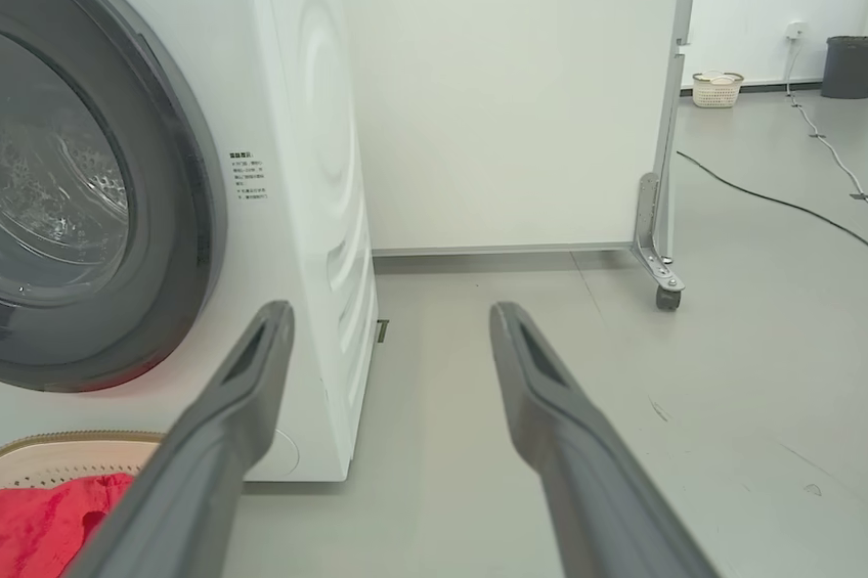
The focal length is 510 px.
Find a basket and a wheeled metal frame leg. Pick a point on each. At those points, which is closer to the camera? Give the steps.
Basket: pixel (37, 461), depth: about 60.2 cm
Wheeled metal frame leg: pixel (655, 262), depth: about 102.3 cm
Comparison: 60.2 < 102.3
Closer: basket
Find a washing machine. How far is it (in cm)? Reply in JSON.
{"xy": [41, 75], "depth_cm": 44.3}
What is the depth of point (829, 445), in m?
0.65
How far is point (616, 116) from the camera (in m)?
0.94
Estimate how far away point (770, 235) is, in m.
1.21
